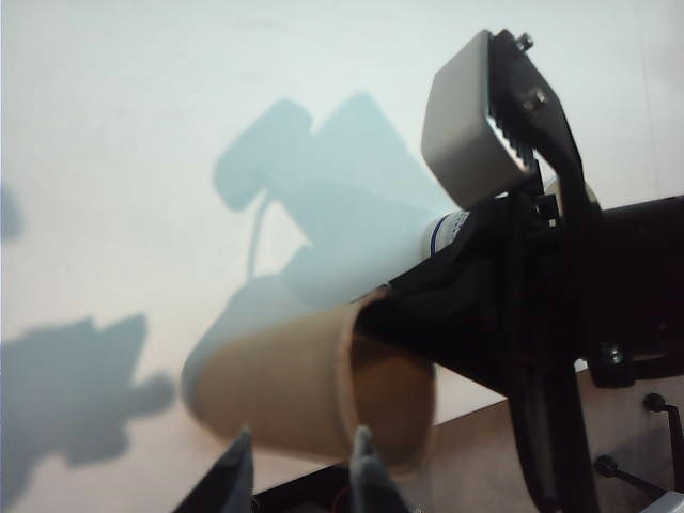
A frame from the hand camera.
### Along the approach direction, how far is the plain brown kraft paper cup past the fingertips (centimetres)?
Looks like 9.5 cm.

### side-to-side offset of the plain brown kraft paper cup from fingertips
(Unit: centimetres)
Looks like 2.1 cm to the right.

